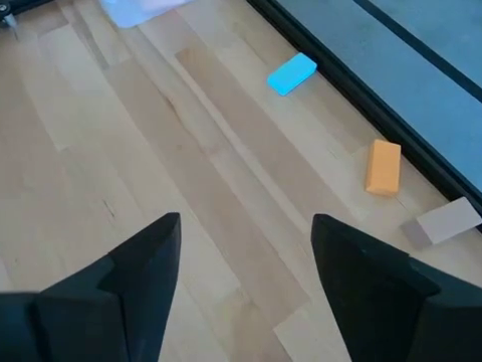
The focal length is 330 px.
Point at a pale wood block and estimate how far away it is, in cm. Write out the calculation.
Pixel: (444, 221)
Edge pixels: (408, 238), (474, 209)
Span in the image = sqrt((474 - 408)**2 + (238 - 209)**2) = 72 px
True span ~ 6.9 cm
Distance = focal length * true span / span in the image = 330 * 6.9 / 72 = 31.6 cm
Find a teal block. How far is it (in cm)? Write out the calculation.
Pixel: (292, 73)
Edge pixels: (284, 63), (299, 83)
Span in the image = sqrt((299 - 284)**2 + (83 - 63)**2) = 25 px
True span ~ 3.3 cm
Distance = focal length * true span / span in the image = 330 * 3.3 / 25 = 43.6 cm
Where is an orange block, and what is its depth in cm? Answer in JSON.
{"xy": [383, 165], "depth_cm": 36.1}
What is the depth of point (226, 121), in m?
0.399
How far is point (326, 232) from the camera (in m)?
0.096
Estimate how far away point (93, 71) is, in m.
0.427
